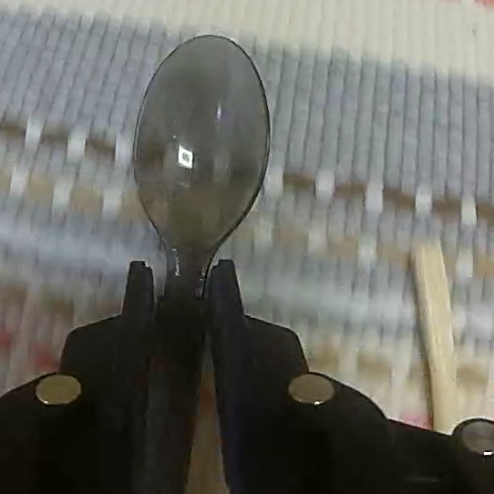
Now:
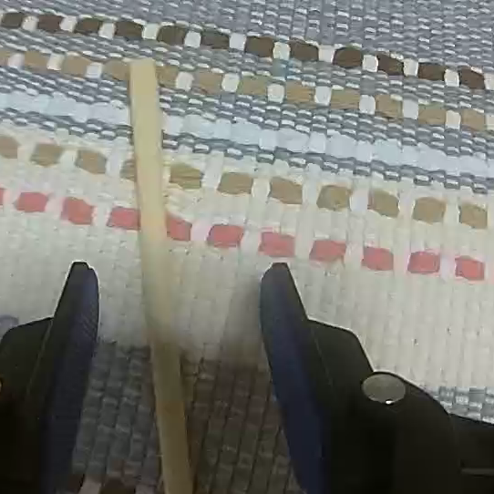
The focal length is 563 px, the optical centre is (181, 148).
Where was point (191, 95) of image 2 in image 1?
[473, 284]
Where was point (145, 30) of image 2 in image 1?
[418, 200]
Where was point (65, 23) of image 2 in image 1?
[320, 183]
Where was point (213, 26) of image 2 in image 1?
[486, 196]
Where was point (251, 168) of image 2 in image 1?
out of view
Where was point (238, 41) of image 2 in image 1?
out of view
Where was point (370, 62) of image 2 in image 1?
out of view
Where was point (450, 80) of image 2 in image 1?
out of view
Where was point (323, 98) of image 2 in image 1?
out of view
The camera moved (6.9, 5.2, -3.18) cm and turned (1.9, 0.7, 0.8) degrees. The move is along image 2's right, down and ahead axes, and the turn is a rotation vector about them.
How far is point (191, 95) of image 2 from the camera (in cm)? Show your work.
Match in image 1: (473, 284)
Lens distortion: too large to triangulate
Depth ~ 15.6 cm
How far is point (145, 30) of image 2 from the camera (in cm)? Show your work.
Match in image 1: (418, 200)
Lens distortion: too large to triangulate
Depth ~ 16.6 cm
